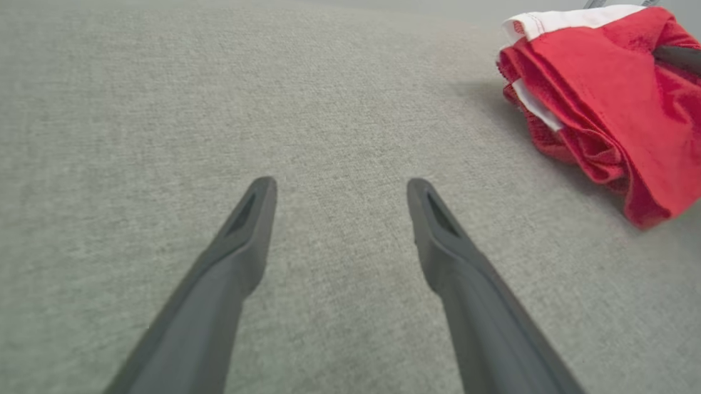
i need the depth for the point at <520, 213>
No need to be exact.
Its depth is about 18 centimetres.
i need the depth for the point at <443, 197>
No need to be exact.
Its depth is about 17 centimetres.
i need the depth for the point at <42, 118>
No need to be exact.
Its depth is about 13 centimetres.
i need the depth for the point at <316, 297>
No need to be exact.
Its depth is about 12 centimetres.
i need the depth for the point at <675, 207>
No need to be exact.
Its depth is about 19 centimetres.
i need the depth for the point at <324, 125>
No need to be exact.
Its depth is about 18 centimetres.
